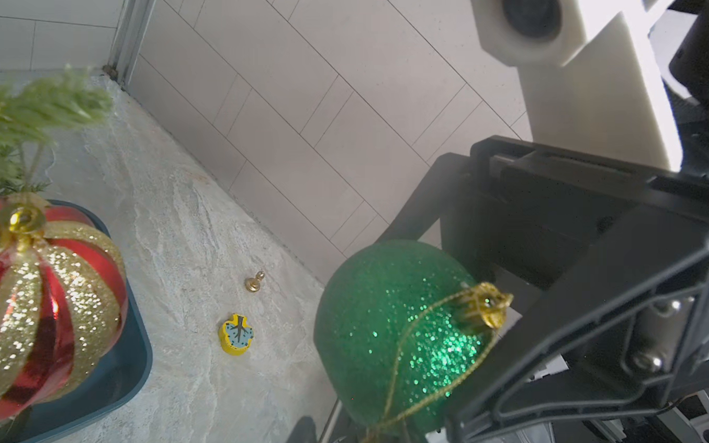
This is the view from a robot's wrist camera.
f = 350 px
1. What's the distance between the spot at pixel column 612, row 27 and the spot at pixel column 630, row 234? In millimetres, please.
About 57 millimetres.
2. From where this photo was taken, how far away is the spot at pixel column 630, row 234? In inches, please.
About 4.1 inches.
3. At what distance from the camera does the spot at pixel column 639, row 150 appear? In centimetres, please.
About 12.1 centimetres.
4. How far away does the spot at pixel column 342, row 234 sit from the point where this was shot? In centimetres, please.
About 73.1 centimetres.
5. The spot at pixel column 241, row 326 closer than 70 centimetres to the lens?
Yes.
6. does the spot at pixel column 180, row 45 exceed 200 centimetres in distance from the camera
No.
